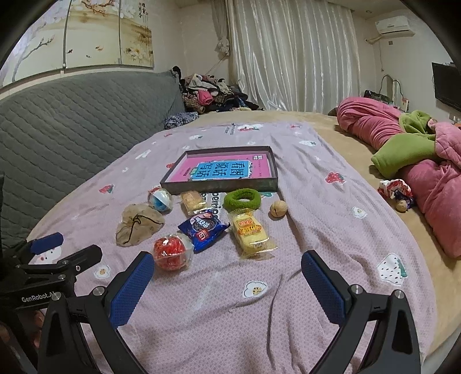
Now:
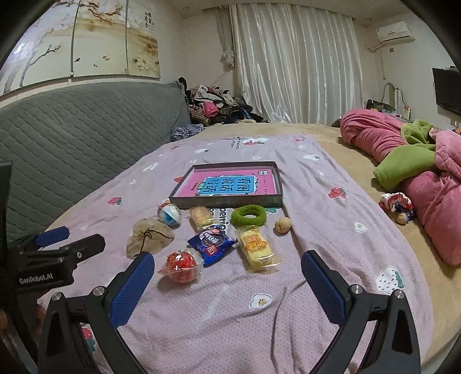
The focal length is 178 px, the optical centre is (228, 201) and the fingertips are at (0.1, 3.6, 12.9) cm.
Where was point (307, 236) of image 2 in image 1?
[304, 220]
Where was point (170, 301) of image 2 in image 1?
[158, 289]
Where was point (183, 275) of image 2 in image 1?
[170, 261]
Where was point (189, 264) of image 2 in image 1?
[177, 249]
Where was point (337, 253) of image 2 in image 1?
[337, 238]
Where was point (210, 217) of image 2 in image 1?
[201, 201]
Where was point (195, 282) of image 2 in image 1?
[184, 269]
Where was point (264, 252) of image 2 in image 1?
[258, 236]
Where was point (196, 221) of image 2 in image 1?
[187, 205]
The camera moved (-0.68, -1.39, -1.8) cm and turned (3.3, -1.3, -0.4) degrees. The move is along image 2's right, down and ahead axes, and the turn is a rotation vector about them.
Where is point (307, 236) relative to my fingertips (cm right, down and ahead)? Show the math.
Same point in image 1: (304, 220)
Lens distortion: small
Without the rotation = (304, 220) rotated by (-3.3, 1.3, 0.4) degrees = (309, 231)
Shift in y = 231 − 236 = -5 px, too small to triangulate
Depth ≈ 30.1 cm
Right of the camera ≈ 14.5 cm
Down from the camera ≈ 6.5 cm
Offset = (right, down, depth) − fingertips = (14.5, 6.5, 30.1) − (0.1, 3.6, 12.9) = (14.4, 2.9, 17.2) cm
Between the fingers? no
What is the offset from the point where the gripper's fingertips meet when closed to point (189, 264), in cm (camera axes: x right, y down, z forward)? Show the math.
Same point in image 1: (177, 249)
Lens distortion: small
Without the rotation = (177, 249) rotated by (-3.3, 1.3, 0.4) degrees = (180, 259)
Shift in x = 180 − 189 = -9 px, too small to triangulate
Depth ≈ 23.5 cm
Right of the camera ≈ -5.6 cm
Down from the camera ≈ 8.9 cm
Offset = (right, down, depth) − fingertips = (-5.6, 8.9, 23.5) − (0.1, 3.6, 12.9) = (-5.7, 5.3, 10.6) cm
Between the fingers? no
